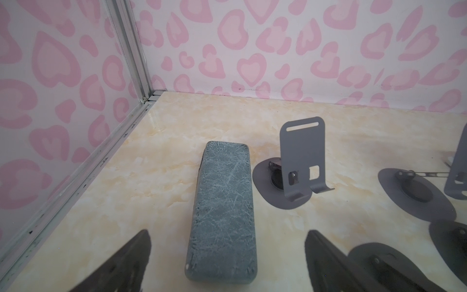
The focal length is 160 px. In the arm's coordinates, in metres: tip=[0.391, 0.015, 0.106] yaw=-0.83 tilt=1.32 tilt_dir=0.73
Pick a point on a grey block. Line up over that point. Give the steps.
Grey block: pixel (221, 254)
Going straight down, the gripper lands at: (225, 272)
Gap right in the image ≈ -0.003 m
Gap up in the image ≈ 0.013 m
Image right, in the arm's axes = (cos(yaw), sin(yaw)) = (cos(-0.83), sin(-0.83)) = (0.675, -0.738)
Image up, in the arm's axes = (-sin(yaw), cos(yaw)) = (0.738, 0.675)
Move = gap right * image right + gap up * image up = -0.003 * (0.675, -0.738) + 0.013 * (0.738, 0.675) = (0.008, 0.011) m
New position = tip + move = (0.391, 0.015) + (0.008, 0.011) = (0.399, 0.026) m
Length of the move = sqrt(0.008^2 + 0.011^2) = 0.014 m
Lined up to begin with (within 0.02 m)? 0.014 < 0.02, so yes
